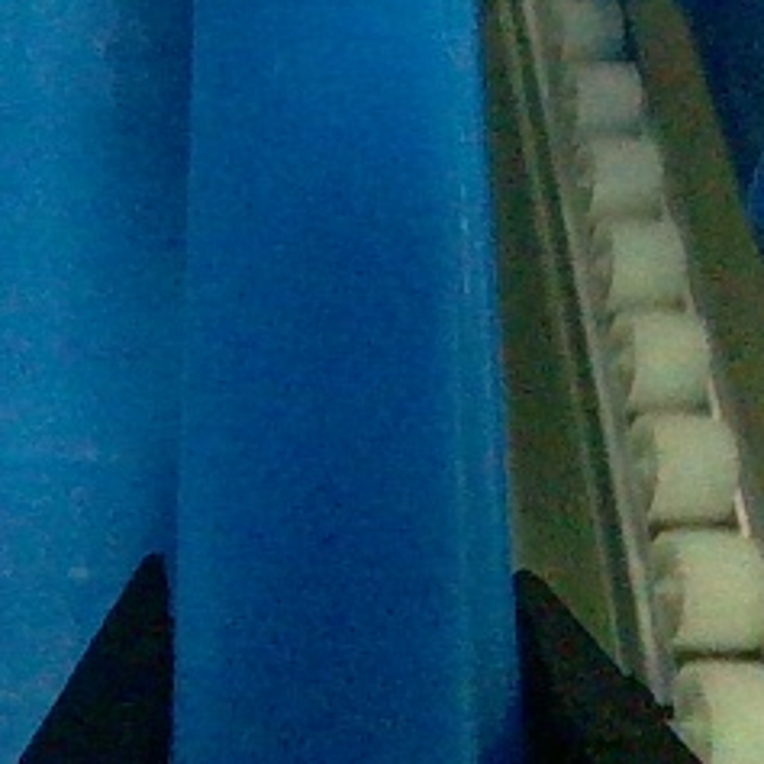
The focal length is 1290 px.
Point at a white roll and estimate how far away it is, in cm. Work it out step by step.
Position in the image: (714, 597)
Edges: (710, 528), (716, 651)
Size in pixels = sqrt((716 - 710)^2 + (651 - 528)^2) = 123 px
Physical size: about 3.1 cm
Distance from the camera = focal length * physical size / size in pixels = 1290 * 3.1 / 123 = 32.5 cm
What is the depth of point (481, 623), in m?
0.075
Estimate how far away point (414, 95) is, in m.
0.077
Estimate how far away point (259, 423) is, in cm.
7.1
